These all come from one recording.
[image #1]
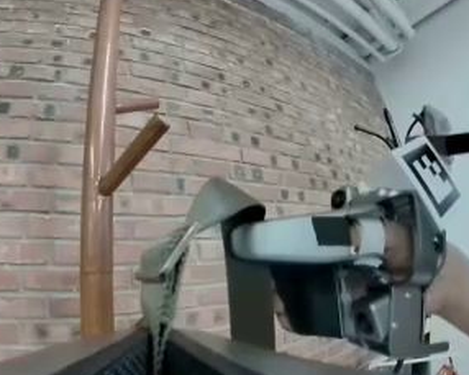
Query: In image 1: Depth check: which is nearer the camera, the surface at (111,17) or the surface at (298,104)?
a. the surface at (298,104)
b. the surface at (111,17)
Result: b
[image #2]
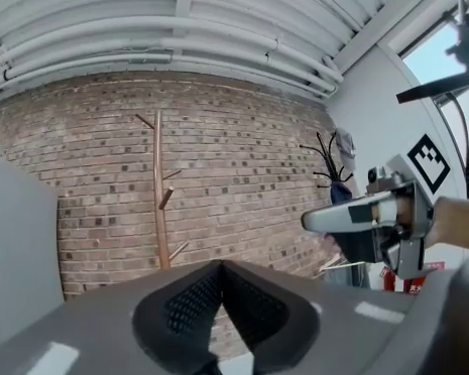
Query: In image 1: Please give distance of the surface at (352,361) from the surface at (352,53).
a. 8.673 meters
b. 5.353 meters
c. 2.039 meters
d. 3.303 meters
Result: c
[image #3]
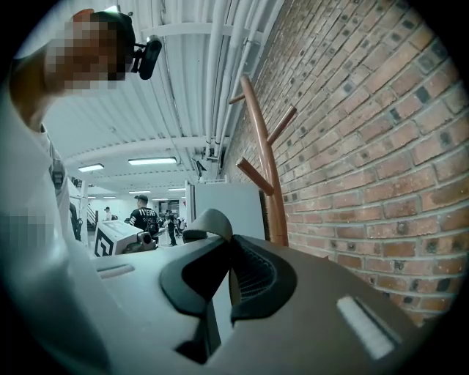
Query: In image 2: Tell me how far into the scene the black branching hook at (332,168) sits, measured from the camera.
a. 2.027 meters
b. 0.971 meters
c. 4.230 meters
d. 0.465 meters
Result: b
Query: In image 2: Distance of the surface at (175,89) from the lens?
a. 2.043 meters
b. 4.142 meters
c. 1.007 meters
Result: c
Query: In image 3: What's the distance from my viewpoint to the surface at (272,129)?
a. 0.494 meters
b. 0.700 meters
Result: b
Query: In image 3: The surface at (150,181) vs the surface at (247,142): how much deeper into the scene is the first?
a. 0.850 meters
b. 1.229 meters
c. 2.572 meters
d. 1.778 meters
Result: c
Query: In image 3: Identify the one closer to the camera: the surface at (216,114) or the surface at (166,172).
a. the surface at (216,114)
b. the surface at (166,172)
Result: a
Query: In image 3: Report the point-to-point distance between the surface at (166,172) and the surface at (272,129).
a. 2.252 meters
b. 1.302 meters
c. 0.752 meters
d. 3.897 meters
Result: d
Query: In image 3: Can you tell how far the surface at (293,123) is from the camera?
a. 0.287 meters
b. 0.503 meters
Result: b
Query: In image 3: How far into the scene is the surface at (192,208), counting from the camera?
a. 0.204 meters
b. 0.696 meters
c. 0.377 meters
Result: b
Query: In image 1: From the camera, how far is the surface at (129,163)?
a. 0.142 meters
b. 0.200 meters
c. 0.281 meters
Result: b
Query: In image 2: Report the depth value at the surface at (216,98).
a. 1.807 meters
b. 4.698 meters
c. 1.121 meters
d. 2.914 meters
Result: c
